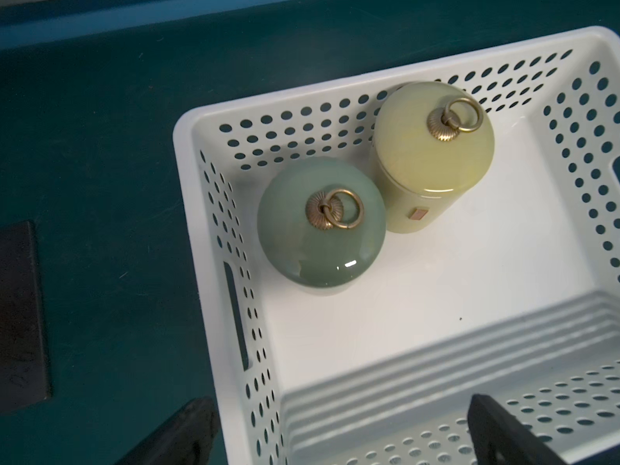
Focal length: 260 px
Input: What's the fingertip-to-target distance if the target is the basket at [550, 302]? Tell me briefly.
Output: The fingertips are 24.0 cm from the basket.
Input: What's the fingertip-to-target distance if the target is the yellow canister? Tell me briefly.
Output: The fingertips are 14.7 cm from the yellow canister.
